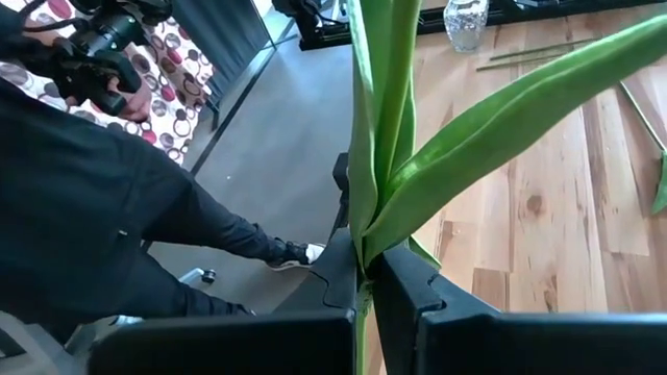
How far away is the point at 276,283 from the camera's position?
144.1cm

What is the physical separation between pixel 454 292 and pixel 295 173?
6.039ft

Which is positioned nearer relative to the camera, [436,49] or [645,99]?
[645,99]

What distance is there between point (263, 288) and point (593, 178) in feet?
4.21

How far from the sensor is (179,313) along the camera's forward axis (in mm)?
827

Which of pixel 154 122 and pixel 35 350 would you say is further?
pixel 154 122

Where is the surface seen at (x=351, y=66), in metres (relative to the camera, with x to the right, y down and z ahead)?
(0.082, -0.858, 2.386)

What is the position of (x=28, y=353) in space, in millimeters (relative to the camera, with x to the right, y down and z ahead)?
(-1188, 633, 1283)

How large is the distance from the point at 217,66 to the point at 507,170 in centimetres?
240.7

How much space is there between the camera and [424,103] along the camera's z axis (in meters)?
0.62

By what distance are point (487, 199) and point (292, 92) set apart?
2.14 metres

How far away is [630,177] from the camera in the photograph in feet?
1.39

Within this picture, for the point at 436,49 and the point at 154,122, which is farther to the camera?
the point at 154,122

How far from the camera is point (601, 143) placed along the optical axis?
1.526ft

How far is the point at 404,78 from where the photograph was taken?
0.09m

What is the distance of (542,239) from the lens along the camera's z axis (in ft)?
1.36

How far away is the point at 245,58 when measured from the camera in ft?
8.87
